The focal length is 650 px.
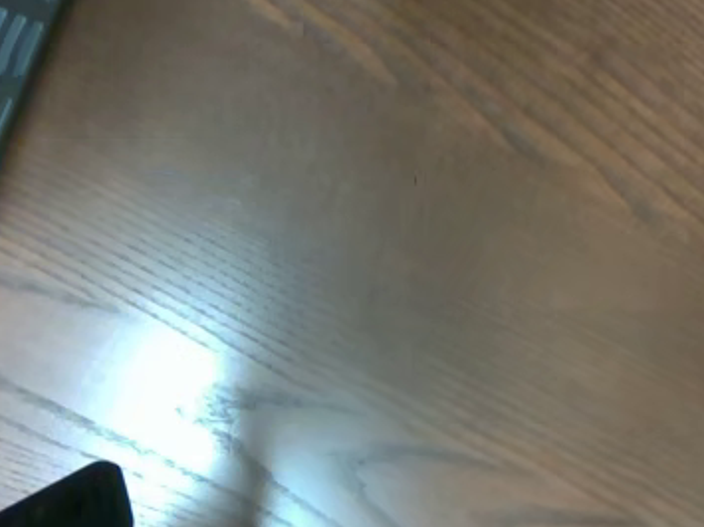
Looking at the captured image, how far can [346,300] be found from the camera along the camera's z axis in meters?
0.38

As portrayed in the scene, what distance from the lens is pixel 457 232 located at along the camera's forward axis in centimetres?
37.8

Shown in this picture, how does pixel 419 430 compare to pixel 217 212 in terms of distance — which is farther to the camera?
pixel 419 430

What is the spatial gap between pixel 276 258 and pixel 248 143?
0.07 m

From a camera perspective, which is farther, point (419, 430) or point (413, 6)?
point (419, 430)

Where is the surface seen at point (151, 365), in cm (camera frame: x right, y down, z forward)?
(-11.2, 5.8, 38.2)

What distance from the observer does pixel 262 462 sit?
0.40 m

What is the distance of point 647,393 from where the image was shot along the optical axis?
1.331 ft

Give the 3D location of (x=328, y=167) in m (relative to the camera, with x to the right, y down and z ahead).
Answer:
(-0.012, -0.054, 0.367)

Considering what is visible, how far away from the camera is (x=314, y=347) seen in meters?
0.39

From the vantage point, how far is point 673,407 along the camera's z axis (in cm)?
40.9

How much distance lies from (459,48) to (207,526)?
1.052 ft

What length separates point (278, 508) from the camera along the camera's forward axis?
404 millimetres

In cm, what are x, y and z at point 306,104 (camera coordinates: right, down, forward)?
(-2.4, -8.7, 36.0)

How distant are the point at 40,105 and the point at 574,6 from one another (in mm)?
294

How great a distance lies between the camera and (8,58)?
292mm

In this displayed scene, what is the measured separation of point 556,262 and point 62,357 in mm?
290

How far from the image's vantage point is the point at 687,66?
36.8 cm

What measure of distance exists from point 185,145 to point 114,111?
0.04 m

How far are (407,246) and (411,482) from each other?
15.2cm

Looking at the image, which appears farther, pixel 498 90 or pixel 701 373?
pixel 701 373
